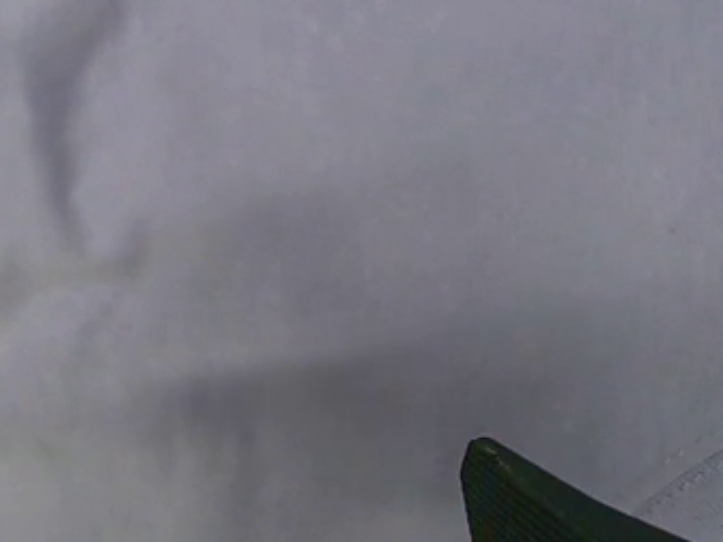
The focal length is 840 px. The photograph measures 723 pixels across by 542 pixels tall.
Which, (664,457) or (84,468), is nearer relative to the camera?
(664,457)

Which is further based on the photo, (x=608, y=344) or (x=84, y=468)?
(x=84, y=468)

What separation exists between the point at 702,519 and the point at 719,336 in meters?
0.038

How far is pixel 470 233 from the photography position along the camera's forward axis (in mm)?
186

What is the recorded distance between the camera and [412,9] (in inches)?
7.38

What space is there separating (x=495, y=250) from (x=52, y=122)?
111 millimetres

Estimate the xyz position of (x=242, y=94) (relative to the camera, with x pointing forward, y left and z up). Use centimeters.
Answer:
(19.4, 2.8, 4.0)

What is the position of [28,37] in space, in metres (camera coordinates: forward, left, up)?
(0.203, 0.082, 0.058)

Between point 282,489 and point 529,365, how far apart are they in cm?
6.3

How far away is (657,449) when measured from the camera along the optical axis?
0.593 ft

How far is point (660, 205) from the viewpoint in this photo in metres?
0.180

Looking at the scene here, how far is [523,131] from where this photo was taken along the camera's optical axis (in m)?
0.184

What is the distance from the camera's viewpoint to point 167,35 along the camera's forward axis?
0.197 meters

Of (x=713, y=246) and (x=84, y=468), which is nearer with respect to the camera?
(x=713, y=246)

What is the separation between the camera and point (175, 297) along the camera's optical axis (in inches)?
7.80

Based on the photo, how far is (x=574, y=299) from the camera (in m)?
0.183

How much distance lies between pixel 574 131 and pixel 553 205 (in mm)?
16

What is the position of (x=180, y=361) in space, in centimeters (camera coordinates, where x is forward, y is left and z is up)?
(19.8, 4.4, -2.2)

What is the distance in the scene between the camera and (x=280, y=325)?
0.194m

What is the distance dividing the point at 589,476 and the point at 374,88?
96mm

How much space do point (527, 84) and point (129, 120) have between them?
0.091m
